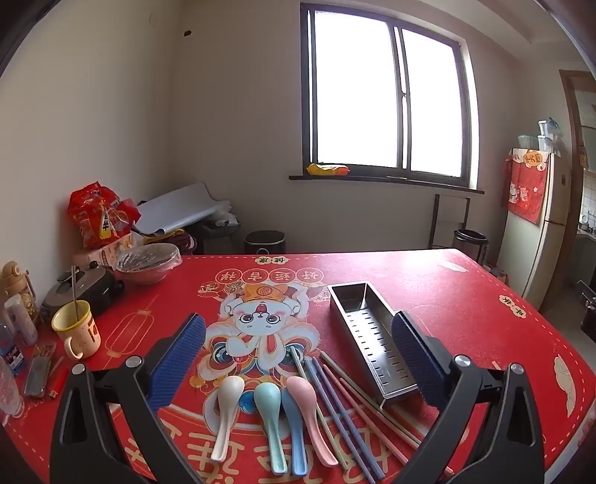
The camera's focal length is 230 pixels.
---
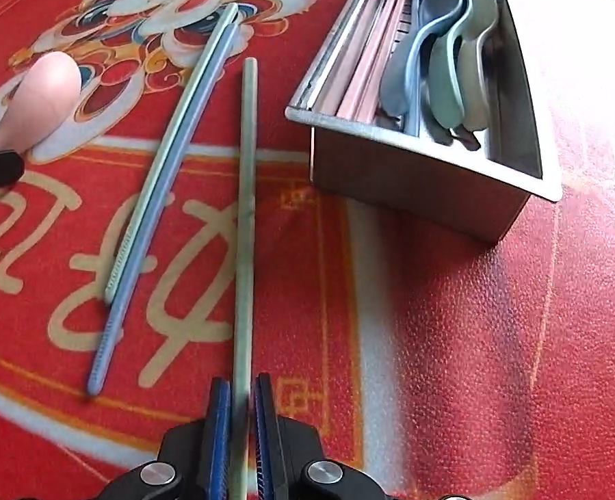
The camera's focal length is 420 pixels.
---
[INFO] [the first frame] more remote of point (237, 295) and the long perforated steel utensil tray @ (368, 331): point (237, 295)
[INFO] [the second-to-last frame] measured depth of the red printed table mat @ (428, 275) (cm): 57.6
